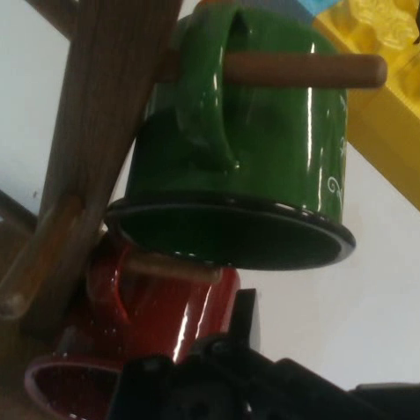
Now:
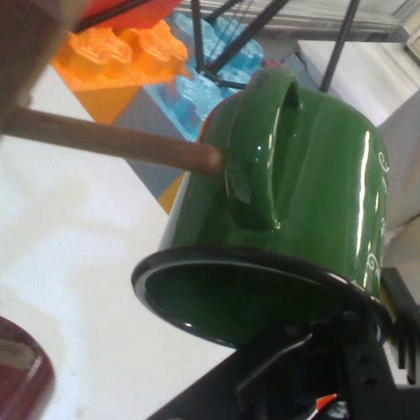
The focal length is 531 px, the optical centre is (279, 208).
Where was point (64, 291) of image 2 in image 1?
hidden
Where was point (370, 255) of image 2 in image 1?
moved
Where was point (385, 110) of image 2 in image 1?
out of view
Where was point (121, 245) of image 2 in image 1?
hidden
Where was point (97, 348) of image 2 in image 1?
hidden
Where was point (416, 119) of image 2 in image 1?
out of view
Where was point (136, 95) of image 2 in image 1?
out of view
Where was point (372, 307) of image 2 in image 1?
moved
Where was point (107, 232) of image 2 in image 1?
hidden
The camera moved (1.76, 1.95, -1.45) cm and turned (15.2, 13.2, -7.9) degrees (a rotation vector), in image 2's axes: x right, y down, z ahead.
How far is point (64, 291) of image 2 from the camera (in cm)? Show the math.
Same point in image 1: hidden, so can't triangulate
Depth by eye ≈ 45.5 cm
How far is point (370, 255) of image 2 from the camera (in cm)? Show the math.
Same point in image 1: it moved, so can't triangulate
Depth by eye ≈ 15.1 cm
